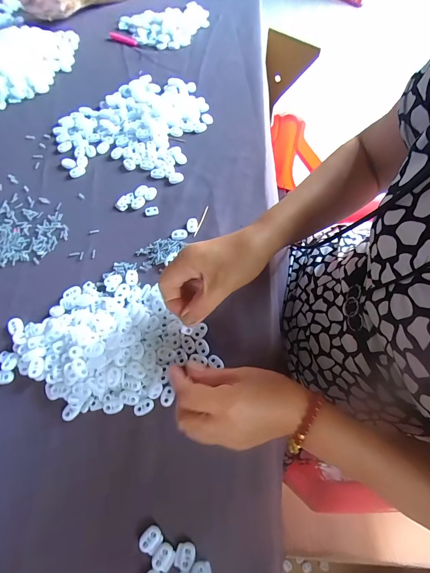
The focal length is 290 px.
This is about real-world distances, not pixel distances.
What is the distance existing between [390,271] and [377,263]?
0.023 m

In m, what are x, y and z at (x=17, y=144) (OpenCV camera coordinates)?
(-0.322, -0.234, 0.542)

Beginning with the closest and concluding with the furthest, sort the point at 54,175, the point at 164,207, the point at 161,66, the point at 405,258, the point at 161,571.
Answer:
the point at 405,258 < the point at 161,571 < the point at 164,207 < the point at 54,175 < the point at 161,66

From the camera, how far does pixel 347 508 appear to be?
0.300 m

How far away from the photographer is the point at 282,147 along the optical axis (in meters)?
1.016

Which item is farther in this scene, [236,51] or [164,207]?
[236,51]

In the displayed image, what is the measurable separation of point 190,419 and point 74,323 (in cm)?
20.2

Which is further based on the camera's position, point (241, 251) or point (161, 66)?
point (161, 66)

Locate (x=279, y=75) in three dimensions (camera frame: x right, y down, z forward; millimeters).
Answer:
(272, -846, 1176)

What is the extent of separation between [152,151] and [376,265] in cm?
40.9

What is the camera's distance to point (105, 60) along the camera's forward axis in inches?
24.79

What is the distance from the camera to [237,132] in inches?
20.71

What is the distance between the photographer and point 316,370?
37.9cm

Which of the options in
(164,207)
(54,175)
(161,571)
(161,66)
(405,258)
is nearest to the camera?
(405,258)

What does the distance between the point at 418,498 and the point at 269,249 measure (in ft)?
0.900

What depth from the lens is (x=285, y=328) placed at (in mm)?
452

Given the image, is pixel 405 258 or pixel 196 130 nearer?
pixel 405 258

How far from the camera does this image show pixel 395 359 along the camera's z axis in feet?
0.766

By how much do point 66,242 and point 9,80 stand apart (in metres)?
0.357

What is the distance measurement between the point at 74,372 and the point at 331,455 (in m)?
0.290

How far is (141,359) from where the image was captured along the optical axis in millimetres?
351

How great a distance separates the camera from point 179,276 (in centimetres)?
29.6

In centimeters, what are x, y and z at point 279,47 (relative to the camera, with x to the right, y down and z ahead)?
(25.4, -88.5, 109.4)
